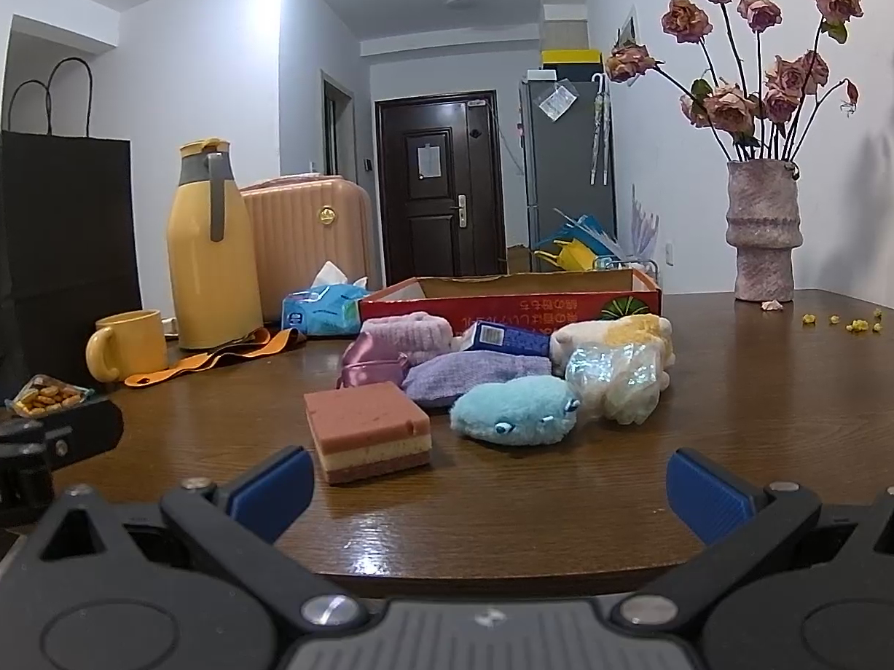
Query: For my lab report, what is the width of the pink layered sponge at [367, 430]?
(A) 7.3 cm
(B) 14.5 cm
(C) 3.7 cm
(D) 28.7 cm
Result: A
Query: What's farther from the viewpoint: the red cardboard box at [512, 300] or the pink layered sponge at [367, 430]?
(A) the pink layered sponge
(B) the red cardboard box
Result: B
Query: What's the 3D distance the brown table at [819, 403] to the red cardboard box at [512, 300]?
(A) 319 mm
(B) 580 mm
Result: A
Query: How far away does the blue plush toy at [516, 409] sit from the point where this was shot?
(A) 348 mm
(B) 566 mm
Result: A
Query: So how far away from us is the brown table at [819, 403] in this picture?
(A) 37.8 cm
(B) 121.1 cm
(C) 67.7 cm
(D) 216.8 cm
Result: A
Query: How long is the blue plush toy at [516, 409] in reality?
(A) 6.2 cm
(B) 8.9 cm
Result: B
